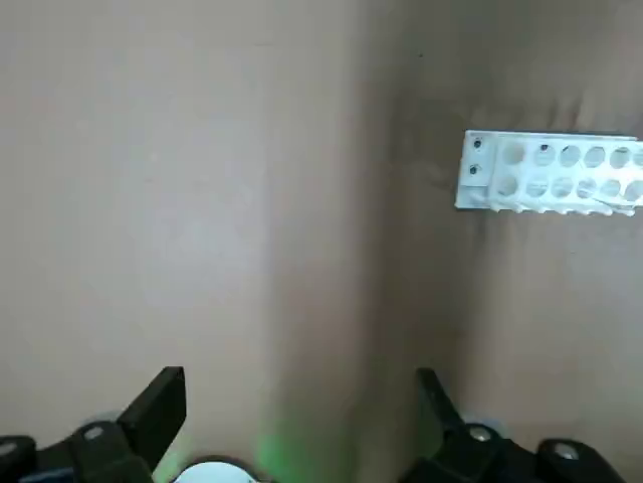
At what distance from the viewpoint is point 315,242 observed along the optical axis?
21.21 inches

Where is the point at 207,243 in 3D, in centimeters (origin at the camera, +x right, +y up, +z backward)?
(-15.9, 0.6, -53.5)

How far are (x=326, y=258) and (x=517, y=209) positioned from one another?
25.1cm

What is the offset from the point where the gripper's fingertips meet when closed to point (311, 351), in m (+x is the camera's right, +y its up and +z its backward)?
(-0.009, -0.110, -0.445)

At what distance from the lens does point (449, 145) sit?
0.499 meters

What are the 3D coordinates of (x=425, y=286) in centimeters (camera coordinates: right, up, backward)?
(14.9, -5.7, -56.8)

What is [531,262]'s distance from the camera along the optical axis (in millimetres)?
561

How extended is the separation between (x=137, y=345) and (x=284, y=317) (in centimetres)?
23.0

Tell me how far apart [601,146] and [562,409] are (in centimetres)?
46.9

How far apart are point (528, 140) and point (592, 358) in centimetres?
42.5

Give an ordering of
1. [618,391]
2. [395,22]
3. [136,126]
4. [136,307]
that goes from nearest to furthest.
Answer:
1. [395,22]
2. [136,126]
3. [136,307]
4. [618,391]

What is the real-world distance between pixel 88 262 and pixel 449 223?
19.81 inches

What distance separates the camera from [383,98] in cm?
47.6

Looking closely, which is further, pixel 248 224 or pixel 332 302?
pixel 332 302

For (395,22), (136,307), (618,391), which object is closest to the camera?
(395,22)

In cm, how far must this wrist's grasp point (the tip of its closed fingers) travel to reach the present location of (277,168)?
38.2

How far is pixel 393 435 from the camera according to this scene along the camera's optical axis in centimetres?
66.4

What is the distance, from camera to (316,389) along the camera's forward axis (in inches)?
24.65

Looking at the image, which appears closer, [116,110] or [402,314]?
[116,110]

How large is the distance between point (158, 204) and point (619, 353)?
74.0 cm

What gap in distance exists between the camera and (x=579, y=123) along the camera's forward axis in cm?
49.5

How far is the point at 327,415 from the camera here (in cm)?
64.4

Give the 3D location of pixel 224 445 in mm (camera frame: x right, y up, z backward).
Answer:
(-169, -338, -661)

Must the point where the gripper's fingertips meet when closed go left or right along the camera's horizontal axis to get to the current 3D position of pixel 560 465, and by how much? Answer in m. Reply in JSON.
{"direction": "right", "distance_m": 0.060}

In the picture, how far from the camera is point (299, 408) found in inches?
25.11

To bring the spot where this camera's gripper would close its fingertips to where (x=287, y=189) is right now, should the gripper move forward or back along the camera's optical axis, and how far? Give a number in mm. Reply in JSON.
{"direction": "forward", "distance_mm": 356}

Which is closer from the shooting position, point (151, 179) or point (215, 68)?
point (215, 68)
